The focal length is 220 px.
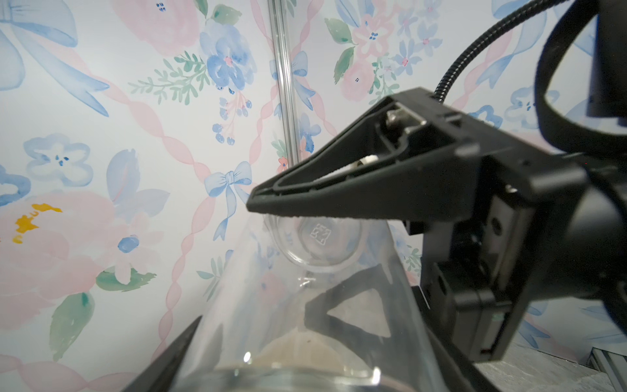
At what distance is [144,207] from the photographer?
1.338 feet

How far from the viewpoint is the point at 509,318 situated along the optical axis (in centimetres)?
8.3

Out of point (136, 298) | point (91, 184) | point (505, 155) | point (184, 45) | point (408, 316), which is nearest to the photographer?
point (505, 155)

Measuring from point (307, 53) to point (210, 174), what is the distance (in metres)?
0.41

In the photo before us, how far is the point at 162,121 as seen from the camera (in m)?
0.42

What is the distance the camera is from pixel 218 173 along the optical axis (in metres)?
0.53

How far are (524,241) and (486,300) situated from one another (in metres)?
0.02

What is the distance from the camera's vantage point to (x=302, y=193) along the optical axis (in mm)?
78

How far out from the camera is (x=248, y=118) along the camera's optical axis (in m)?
0.58

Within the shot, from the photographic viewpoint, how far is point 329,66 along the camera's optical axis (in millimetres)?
593

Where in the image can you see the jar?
[306,288]

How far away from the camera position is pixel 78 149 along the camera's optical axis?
334mm

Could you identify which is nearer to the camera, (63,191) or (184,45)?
(63,191)

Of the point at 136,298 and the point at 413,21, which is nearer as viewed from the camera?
the point at 136,298

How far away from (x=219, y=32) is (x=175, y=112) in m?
0.22

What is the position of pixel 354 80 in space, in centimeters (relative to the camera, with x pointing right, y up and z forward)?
(11.6, 28.9, 56.6)

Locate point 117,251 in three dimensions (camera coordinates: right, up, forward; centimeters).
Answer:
(-33.2, -8.4, 37.9)

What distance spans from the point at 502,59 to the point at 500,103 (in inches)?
2.79
